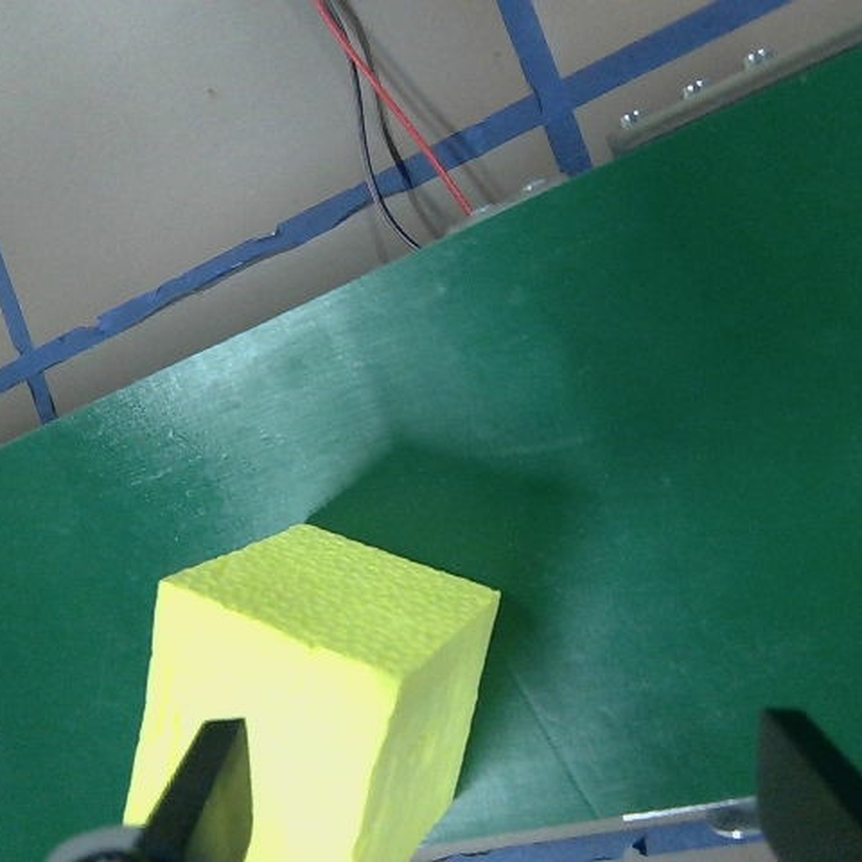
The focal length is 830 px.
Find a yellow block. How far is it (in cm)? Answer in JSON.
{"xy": [316, 690], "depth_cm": 16.8}
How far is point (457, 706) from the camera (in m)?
0.201
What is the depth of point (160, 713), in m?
0.187
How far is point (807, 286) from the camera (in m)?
0.178
